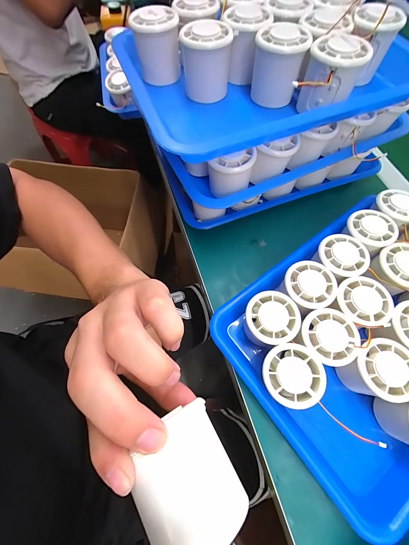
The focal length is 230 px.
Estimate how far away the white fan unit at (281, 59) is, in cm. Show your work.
Edge pixels: (291, 22), (260, 106)
Actual span ≈ 10.4 cm
Span in pixels = √((291 - 260)² + (106 - 22)²) = 90 px
Distance = focal length · actual span / span in pixels = 230 · 10.4 / 90 = 26.6 cm
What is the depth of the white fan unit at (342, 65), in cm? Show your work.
Edge pixels: (341, 30), (322, 106)
Actual span ≈ 8.5 cm
Span in pixels = √((341 - 322)² + (106 - 30)²) = 78 px
Distance = focal length · actual span / span in pixels = 230 · 8.5 / 78 = 25.1 cm
